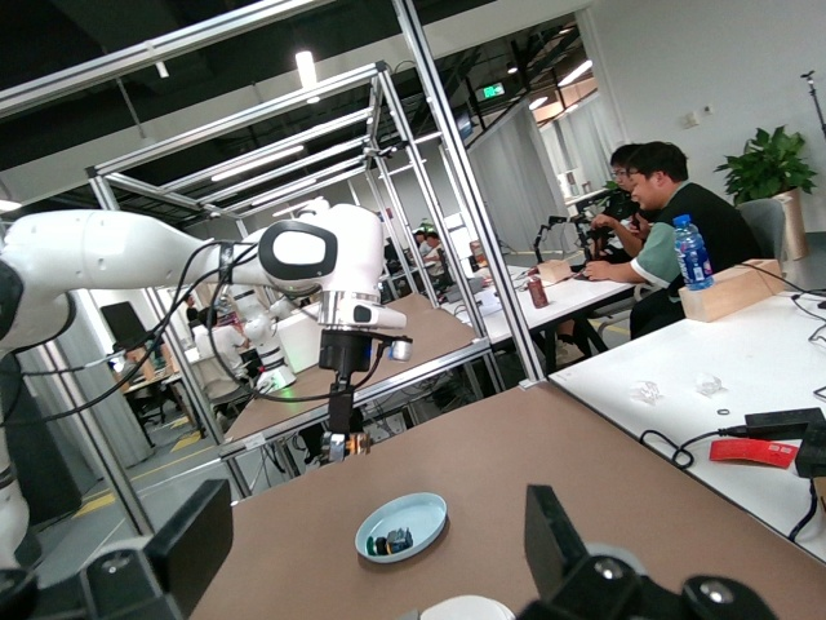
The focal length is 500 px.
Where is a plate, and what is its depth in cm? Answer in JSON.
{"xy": [420, 513], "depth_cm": 97.7}
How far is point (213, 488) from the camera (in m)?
0.141
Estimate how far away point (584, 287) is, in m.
2.478
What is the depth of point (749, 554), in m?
0.627
